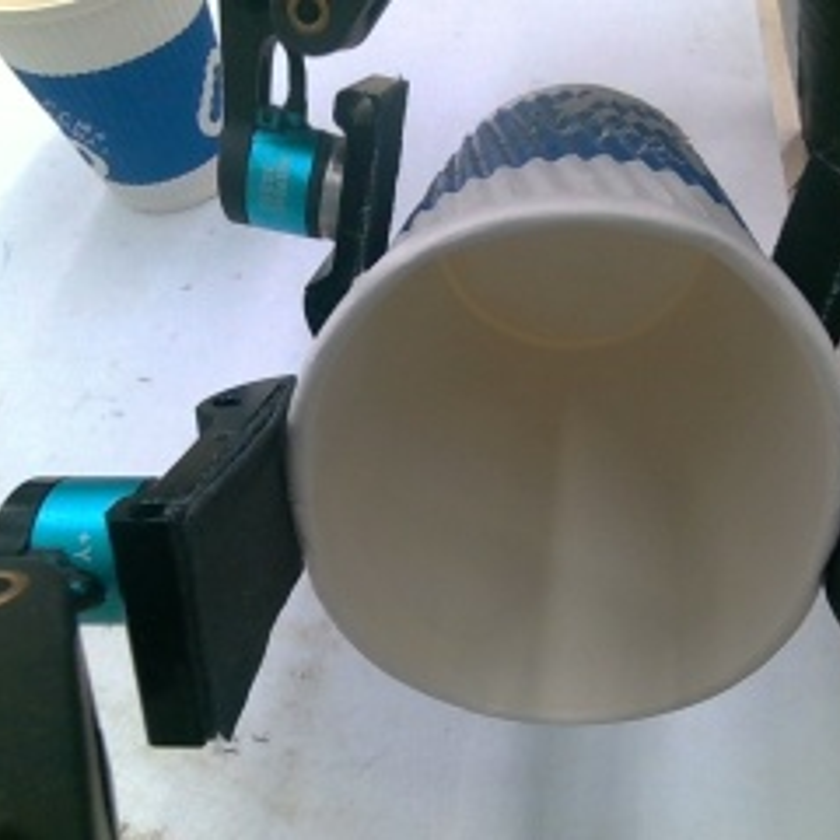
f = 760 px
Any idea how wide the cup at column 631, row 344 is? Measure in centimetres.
6.6 centimetres.
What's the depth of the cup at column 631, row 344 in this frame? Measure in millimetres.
155 millimetres.
